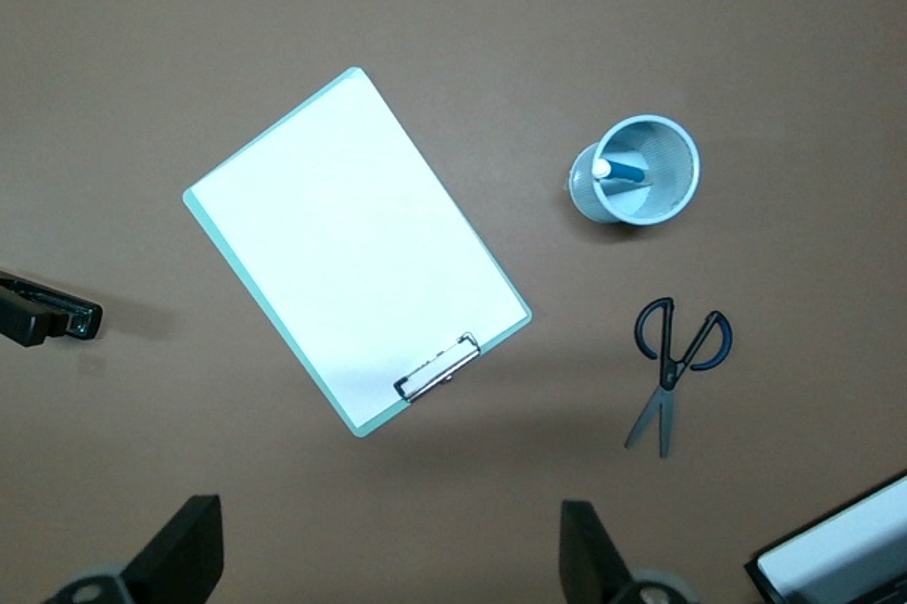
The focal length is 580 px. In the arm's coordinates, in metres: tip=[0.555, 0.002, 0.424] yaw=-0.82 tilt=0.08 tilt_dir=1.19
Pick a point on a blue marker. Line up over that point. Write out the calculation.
Blue marker: pixel (621, 171)
Going straight down, the gripper lands at: (433, 343)
Error right in the image ≈ 0.169 m
Error up in the image ≈ 0.157 m
Image right, in the arm's axes = (cos(yaw), sin(yaw)) = (cos(-0.82), sin(-0.82)) = (0.682, -0.731)
Image up, in the arm's axes = (-sin(yaw), cos(yaw)) = (0.731, 0.682)
Move = error right × image right + error up × image up = 0.169 × (0.682, -0.731) + 0.157 × (0.731, 0.682) = (0.230, -0.016) m
Goal = tip + move = (0.555, 0.002) + (0.230, -0.016) = (0.785, -0.014) m
Distance to move = √(0.230² + (-0.016)²) = 0.231 m
Already lined up (within 0.02 m)? 0.231 ≥ 0.02, so no
